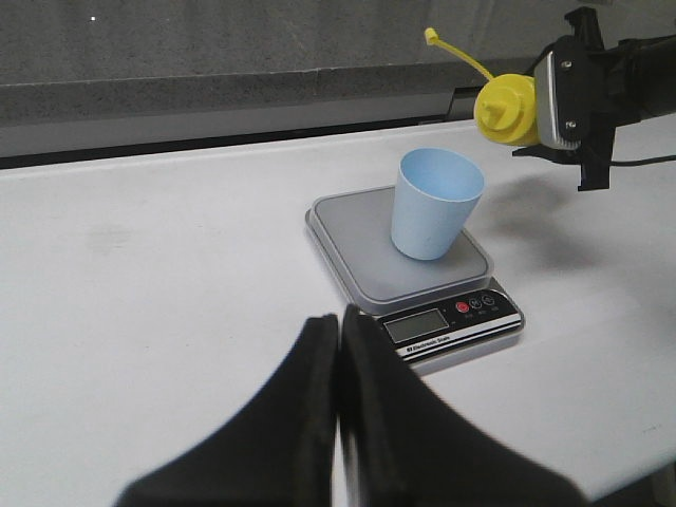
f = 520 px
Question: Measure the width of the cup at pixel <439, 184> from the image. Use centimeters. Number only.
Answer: 6.5

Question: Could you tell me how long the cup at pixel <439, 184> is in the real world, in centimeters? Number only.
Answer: 10.1

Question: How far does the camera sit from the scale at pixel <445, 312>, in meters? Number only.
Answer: 0.457

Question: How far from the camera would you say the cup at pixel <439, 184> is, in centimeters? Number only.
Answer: 47.9

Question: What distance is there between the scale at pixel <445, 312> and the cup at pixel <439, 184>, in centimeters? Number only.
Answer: 11.7

